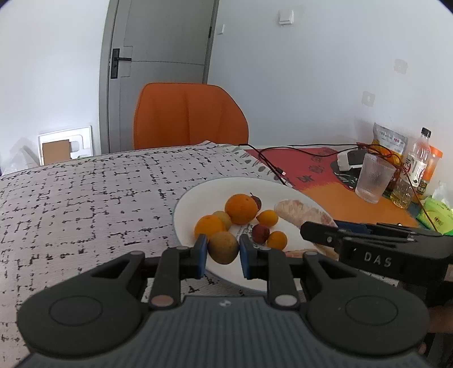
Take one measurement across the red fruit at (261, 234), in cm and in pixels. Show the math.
Real span ≈ 2.1 cm
Edges: (252, 230), (268, 237)
Apparent span = sqrt((268 - 252)^2 + (237 - 230)^2) = 17 px
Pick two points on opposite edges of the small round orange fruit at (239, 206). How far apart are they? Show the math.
Real span ≈ 4.0 cm
Edges: (232, 195), (250, 221)
Apparent span = sqrt((250 - 232)^2 + (221 - 195)^2) = 32 px
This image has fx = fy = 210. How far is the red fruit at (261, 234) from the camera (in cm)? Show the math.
Depth = focal length * real span / apparent span = 210 * 2.1 / 17 = 25.9 cm
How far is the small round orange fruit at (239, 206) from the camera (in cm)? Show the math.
Depth = focal length * real span / apparent span = 210 * 4.0 / 32 = 26.2 cm
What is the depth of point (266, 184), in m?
0.32
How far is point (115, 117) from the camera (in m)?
1.39
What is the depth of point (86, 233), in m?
0.22
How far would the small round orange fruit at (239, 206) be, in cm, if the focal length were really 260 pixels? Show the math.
Depth = focal length * real span / apparent span = 260 * 4.0 / 32 = 32.5 cm
